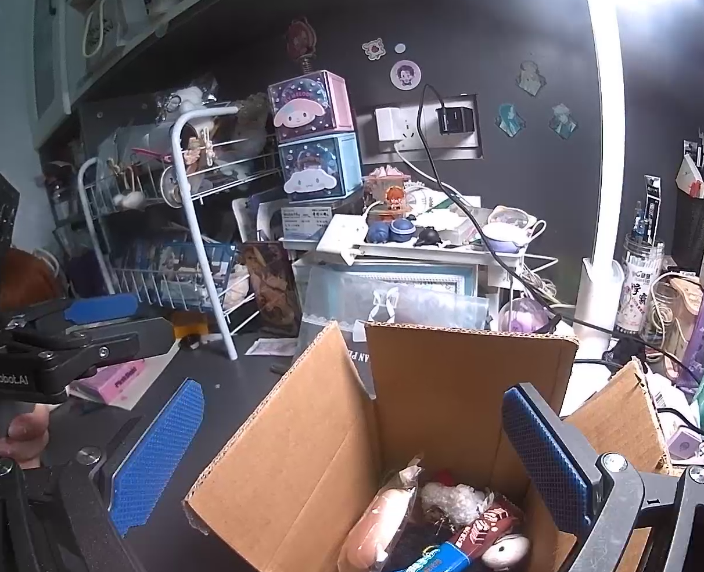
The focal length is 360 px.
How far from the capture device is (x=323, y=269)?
45.4 cm

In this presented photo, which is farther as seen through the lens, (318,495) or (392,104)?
(392,104)

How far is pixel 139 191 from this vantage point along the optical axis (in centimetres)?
47.1

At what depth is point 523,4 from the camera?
0.351 metres

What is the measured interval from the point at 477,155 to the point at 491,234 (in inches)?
7.88

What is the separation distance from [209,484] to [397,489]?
0.144 meters

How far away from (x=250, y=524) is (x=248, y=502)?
13 millimetres

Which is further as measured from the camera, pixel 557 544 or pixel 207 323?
pixel 207 323

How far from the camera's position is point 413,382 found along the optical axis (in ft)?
0.757

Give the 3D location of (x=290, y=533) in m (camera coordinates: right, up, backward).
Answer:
(-0.034, -0.138, -0.163)

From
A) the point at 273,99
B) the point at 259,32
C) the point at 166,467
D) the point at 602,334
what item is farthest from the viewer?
the point at 259,32

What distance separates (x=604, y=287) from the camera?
324 millimetres

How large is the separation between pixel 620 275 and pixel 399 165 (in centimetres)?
37.4

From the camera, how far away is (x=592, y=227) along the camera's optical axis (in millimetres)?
440

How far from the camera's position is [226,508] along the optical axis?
128 mm

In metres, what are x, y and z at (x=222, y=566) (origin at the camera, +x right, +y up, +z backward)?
(-0.111, -0.244, -0.224)

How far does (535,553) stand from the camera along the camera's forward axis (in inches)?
5.91

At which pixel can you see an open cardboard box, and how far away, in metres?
(431, 378), 0.223 metres
